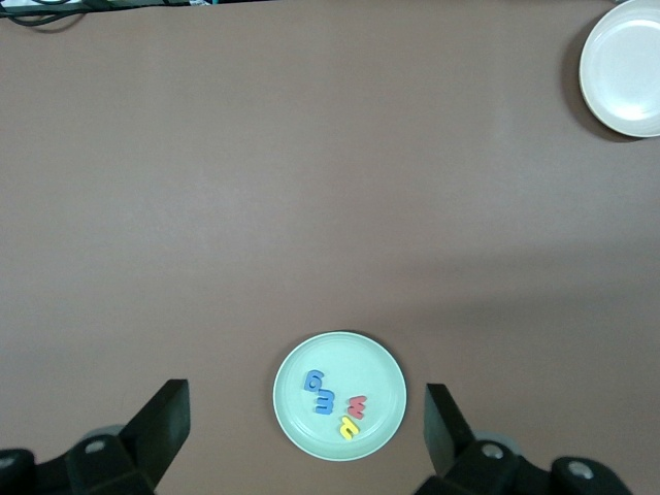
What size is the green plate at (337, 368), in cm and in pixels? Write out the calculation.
Physical size ≈ 19.9 cm
Opposite edges: (273, 396), (405, 396)
Size in the image = 405 − 273 = 132 px
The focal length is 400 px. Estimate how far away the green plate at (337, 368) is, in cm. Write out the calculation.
Distance = focal length × physical size ÷ size in the image = 400 × 19.9 ÷ 132 = 60.3 cm
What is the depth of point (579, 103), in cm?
60.4
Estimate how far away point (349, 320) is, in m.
0.617
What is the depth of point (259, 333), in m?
0.618
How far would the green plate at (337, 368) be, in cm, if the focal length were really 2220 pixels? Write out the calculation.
Distance = focal length × physical size ÷ size in the image = 2220 × 19.9 ÷ 132 = 334.7 cm
